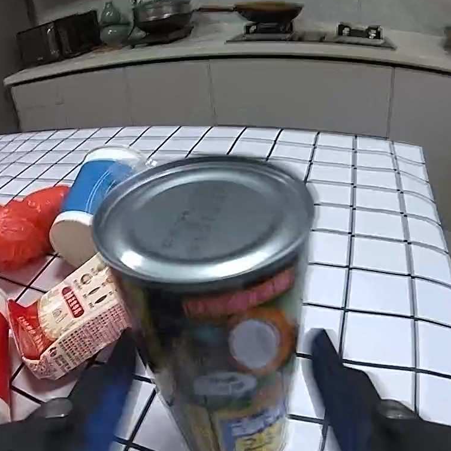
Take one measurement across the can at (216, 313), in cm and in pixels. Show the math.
Physical span ≈ 4.0 cm
Edges: (125, 302), (297, 323)
Apparent span = sqrt((297 - 125)^2 + (323 - 302)^2) = 173 px
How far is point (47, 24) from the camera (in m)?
1.661
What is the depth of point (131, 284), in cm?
7.4
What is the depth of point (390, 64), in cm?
120.7
